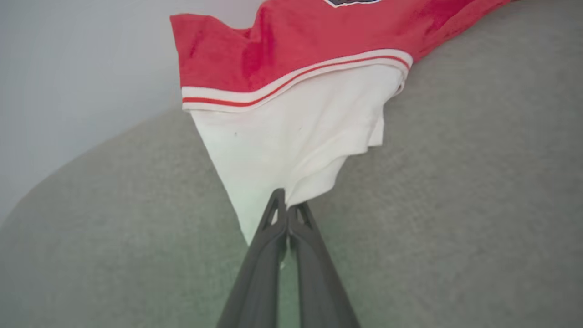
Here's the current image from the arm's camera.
the spot at column 212, row 272 distance from viewpoint: 12.6 centimeters.
the spot at column 48, row 199 camera distance: 18.2 centimeters.
the spot at column 496, row 141 range from camera: 12.4 centimeters.
viewer distance to the spot at column 530, row 313: 9.1 centimeters.
the spot at column 166, row 229 or the spot at column 99, row 174 in front: The spot at column 166, row 229.
spatial distance the spot at column 166, row 229 to the spot at column 212, row 272: 4.3 centimeters.
the spot at column 222, row 239 depth: 13.2 centimeters.
spatial distance the spot at column 48, row 199 to the spot at column 222, row 239: 17.6 centimeters.
